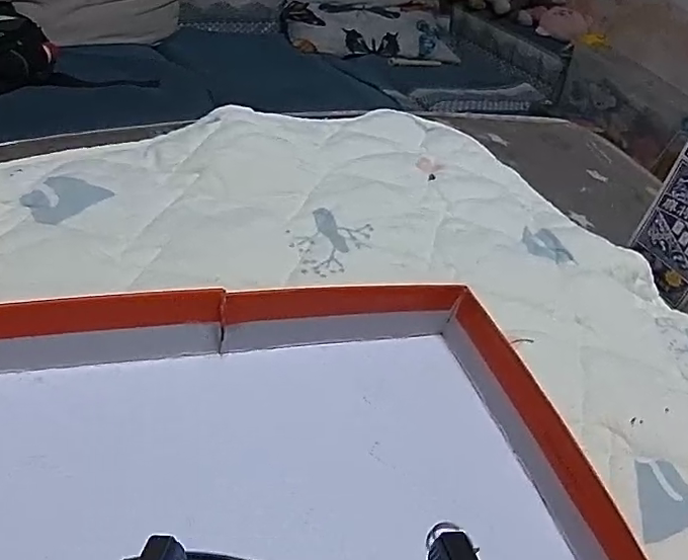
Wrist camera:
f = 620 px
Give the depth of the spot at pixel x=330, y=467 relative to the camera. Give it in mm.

About 220 millimeters

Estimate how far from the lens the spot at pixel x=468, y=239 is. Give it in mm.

About 376 millimeters

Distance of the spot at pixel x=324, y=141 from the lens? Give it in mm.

About 428 millimeters

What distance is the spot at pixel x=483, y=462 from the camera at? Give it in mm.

About 244 millimeters

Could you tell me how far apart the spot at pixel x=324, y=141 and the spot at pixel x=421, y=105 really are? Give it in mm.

About 1269 millimeters

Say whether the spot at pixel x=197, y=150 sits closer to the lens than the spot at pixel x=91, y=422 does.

No

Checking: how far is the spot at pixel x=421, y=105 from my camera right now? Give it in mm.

About 1620 millimeters

